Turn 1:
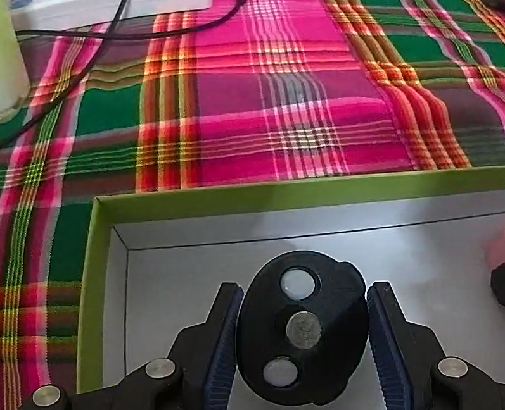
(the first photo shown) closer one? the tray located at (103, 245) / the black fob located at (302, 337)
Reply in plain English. When the tray located at (103, 245) and the black fob located at (302, 337) are compared by distance to the camera, the closer is the black fob.
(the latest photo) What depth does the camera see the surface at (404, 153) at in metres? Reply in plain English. The distance between the lens and the surface at (404, 153) is 0.176m.
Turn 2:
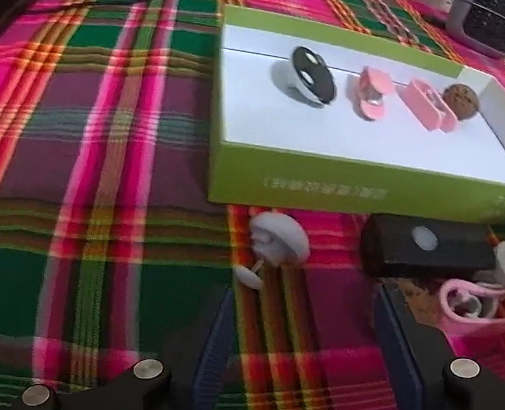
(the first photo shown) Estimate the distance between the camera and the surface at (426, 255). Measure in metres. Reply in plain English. The camera sees the surface at (426, 255) at a depth of 0.143m.
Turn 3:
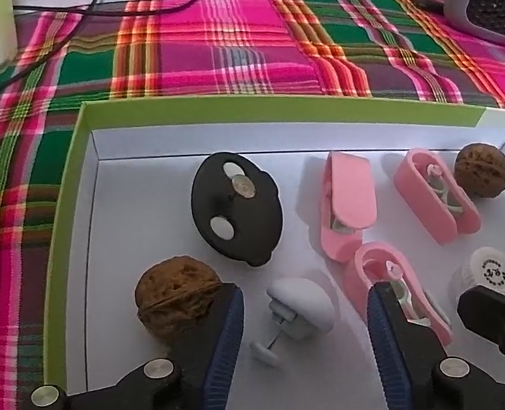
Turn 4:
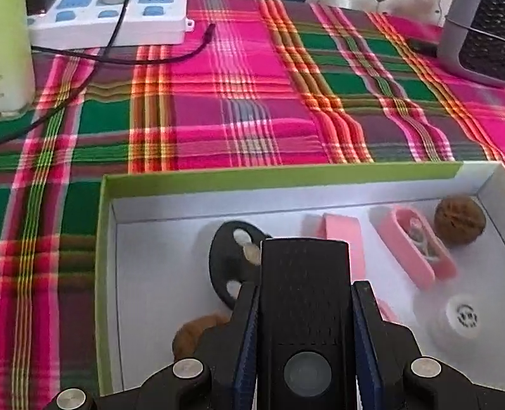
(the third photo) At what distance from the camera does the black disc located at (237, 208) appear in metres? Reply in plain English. The camera sees the black disc located at (237, 208) at a depth of 0.147m.
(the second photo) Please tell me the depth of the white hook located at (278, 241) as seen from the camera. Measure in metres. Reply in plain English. Along the camera's viewing axis, the white hook located at (278, 241) is 0.145m out.
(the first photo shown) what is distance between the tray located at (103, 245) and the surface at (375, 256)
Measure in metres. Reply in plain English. The direct distance between the tray located at (103, 245) and the surface at (375, 256) works out to 0.099m.
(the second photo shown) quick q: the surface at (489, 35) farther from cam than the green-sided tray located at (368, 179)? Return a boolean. True
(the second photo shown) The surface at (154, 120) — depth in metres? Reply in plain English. The camera sees the surface at (154, 120) at a depth of 0.204m.
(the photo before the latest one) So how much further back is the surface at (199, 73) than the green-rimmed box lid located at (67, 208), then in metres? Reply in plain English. The surface at (199, 73) sits deeper in the scene than the green-rimmed box lid located at (67, 208), by 0.097m.
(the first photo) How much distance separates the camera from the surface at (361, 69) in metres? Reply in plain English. The depth at the surface at (361, 69) is 0.213m.
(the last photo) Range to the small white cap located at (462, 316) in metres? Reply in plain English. The small white cap located at (462, 316) lies at roughly 0.163m from the camera.
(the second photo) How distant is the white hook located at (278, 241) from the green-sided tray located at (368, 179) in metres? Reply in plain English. The distance separating the green-sided tray located at (368, 179) and the white hook located at (278, 241) is roughly 0.053m.
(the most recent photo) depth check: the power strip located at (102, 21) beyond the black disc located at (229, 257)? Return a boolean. True
